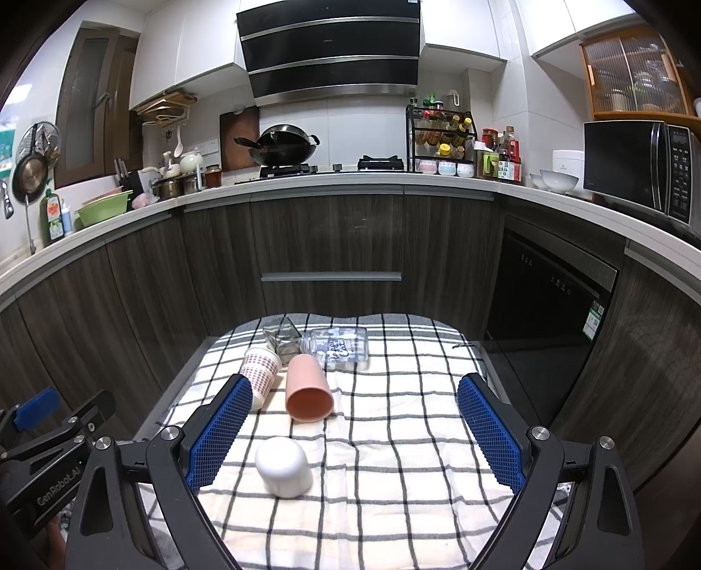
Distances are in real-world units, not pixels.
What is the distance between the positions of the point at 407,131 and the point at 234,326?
4.488ft

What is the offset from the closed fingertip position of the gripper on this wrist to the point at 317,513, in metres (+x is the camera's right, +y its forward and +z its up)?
(-0.046, 0.121, -0.218)

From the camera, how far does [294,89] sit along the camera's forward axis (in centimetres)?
106.0

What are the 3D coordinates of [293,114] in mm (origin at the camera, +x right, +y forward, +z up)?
(-349, 1233, 1065)

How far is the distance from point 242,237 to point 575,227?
3.751 ft

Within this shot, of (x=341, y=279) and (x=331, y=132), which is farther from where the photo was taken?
(x=331, y=132)

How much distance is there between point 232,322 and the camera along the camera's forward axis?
1215 mm

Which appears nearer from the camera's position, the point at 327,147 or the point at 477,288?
the point at 477,288

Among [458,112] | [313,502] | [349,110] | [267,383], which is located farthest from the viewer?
[349,110]

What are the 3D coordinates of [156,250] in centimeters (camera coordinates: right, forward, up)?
(-80.1, 86.0, 20.9)

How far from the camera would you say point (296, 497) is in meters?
0.27

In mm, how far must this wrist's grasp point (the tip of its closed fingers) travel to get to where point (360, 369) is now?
381

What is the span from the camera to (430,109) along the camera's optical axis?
40.50 inches

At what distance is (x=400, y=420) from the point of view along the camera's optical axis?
1.270ft

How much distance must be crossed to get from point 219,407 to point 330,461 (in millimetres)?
299

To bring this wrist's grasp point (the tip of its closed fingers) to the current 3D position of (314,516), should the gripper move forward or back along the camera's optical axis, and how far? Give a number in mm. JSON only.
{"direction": "forward", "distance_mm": 116}

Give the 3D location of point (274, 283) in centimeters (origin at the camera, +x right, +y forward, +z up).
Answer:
(-34.0, 110.5, 8.0)

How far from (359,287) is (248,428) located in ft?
2.60

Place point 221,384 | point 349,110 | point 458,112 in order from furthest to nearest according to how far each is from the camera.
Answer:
point 349,110 → point 458,112 → point 221,384

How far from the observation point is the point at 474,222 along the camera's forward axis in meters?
0.93

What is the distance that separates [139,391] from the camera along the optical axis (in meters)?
0.74

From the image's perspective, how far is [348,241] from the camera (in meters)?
1.01

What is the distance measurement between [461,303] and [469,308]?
0.05 metres

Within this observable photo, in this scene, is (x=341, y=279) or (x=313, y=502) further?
(x=341, y=279)

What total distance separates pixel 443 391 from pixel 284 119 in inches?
61.14

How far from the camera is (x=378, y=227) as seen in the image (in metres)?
0.98

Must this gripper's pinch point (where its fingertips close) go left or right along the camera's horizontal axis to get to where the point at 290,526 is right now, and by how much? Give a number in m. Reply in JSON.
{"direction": "left", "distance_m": 0.077}
